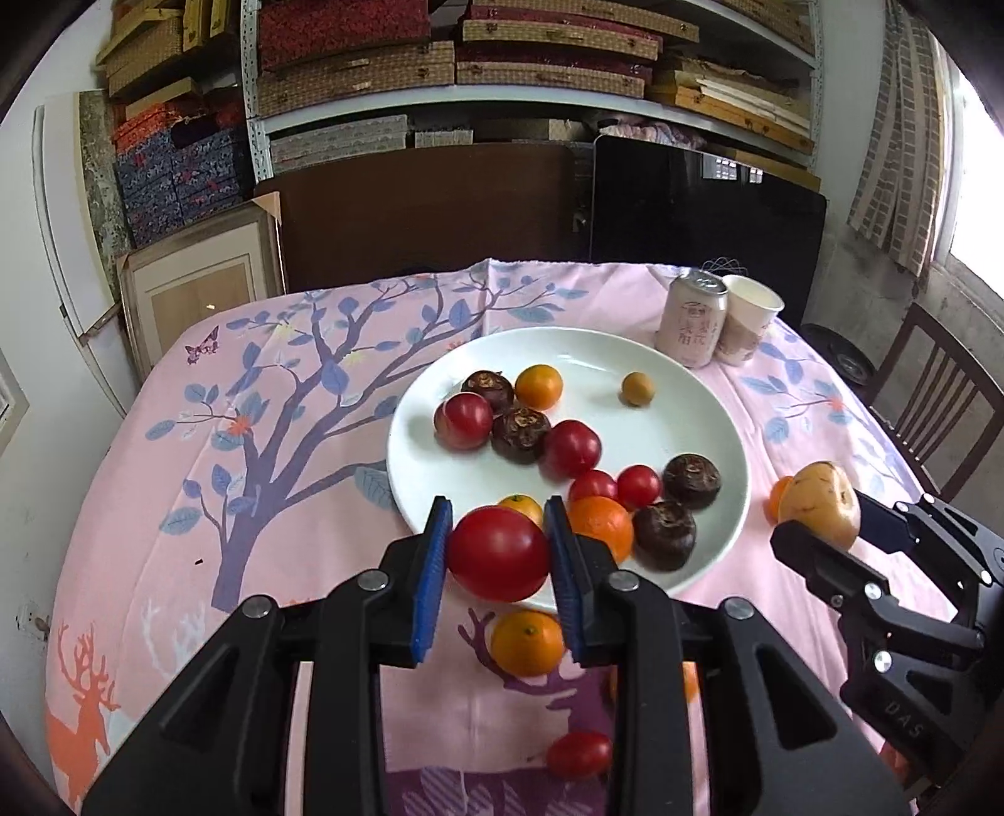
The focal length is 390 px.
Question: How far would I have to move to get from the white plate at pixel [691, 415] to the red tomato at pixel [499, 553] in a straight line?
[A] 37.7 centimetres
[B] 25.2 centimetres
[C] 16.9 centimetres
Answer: B

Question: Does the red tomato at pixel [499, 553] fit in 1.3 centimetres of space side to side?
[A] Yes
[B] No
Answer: B

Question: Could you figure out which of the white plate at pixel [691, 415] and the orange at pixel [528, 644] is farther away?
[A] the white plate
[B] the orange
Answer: A

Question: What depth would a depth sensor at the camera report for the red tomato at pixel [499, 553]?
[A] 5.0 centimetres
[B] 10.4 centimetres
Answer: B

